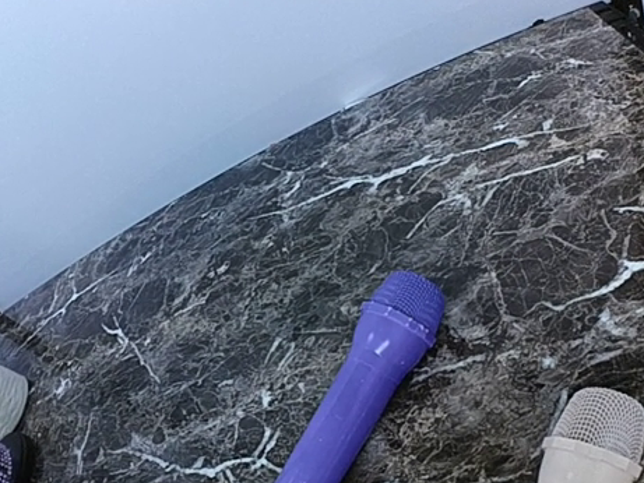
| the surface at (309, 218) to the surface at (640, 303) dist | 290 millimetres |
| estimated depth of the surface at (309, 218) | 439 millimetres |
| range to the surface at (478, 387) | 258 millimetres |
